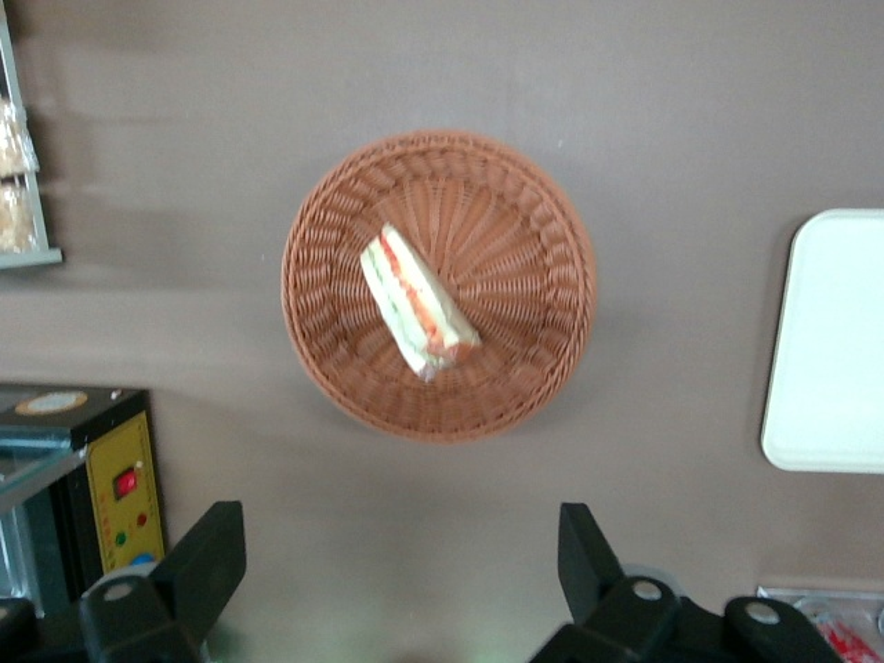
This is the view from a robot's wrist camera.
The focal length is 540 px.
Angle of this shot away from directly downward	14°
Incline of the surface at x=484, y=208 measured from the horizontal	2°
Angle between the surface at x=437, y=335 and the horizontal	36°
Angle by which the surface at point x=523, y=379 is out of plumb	36°
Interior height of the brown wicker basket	47 mm
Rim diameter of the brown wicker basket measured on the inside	274 mm
